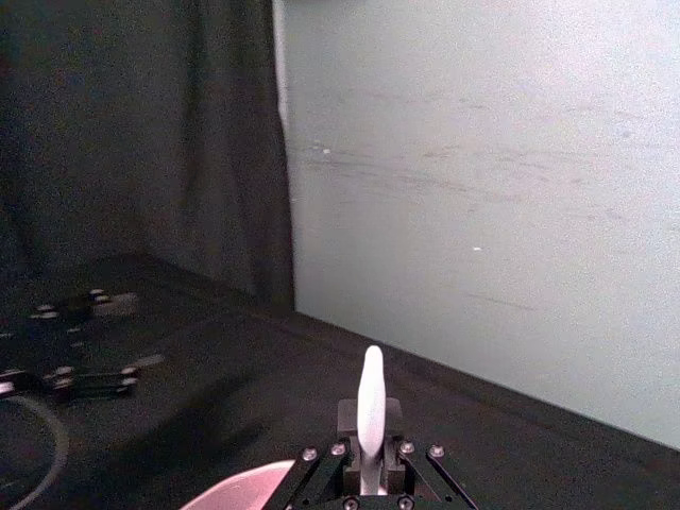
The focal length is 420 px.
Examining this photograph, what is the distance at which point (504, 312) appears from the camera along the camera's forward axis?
2.477 ft

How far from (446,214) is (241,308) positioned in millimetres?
397

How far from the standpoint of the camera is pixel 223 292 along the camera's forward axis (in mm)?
660

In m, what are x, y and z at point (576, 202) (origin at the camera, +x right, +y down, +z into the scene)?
(0.363, -0.082, 0.637)

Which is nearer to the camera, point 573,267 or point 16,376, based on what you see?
point 16,376

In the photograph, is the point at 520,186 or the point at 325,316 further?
the point at 325,316

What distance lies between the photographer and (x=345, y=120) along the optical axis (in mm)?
809

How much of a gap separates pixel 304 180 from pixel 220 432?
613mm

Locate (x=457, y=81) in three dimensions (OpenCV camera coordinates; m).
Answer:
(0.191, -0.283, 0.674)

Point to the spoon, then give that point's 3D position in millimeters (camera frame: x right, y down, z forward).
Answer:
(371, 404), at (11, 51, 142)

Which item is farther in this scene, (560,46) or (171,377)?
(560,46)

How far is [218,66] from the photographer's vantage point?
2.574 ft

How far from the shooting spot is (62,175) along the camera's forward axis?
701 mm

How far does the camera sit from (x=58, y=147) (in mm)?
685

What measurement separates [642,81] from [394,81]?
0.362 metres

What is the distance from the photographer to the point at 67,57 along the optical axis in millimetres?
653

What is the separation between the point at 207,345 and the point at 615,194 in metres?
0.610

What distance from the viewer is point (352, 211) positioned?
0.867 meters
